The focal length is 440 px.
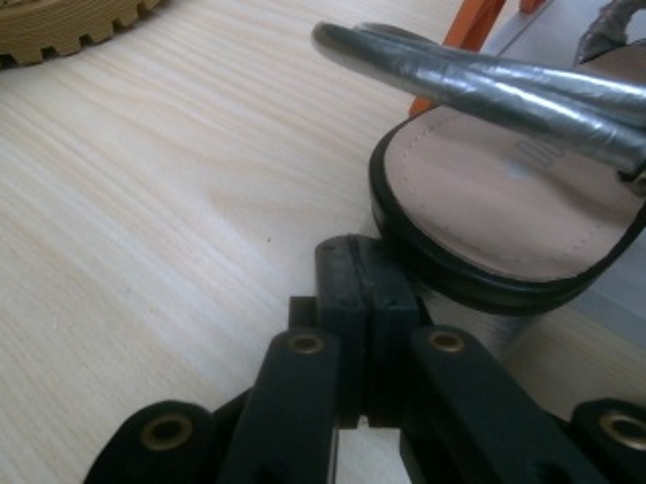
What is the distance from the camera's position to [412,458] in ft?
0.231

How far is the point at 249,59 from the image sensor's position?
22.2cm

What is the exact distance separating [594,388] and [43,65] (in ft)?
0.894

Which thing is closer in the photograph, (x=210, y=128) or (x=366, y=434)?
(x=366, y=434)

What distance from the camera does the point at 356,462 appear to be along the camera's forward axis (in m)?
0.118

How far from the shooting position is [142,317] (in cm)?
14.3

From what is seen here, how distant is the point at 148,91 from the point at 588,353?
0.210 metres

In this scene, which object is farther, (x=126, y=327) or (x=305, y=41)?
(x=305, y=41)

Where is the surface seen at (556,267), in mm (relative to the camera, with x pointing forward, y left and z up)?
(82, -43, -5)

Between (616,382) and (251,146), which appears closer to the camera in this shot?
(616,382)

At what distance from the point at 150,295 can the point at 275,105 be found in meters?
0.105

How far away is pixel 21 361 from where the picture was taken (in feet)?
0.439

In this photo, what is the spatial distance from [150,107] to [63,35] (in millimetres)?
63

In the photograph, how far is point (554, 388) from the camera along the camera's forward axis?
135mm

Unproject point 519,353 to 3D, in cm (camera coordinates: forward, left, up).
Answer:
(14.1, -6.2, -3.6)

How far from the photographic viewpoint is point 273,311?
0.479ft

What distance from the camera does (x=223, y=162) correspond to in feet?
0.598
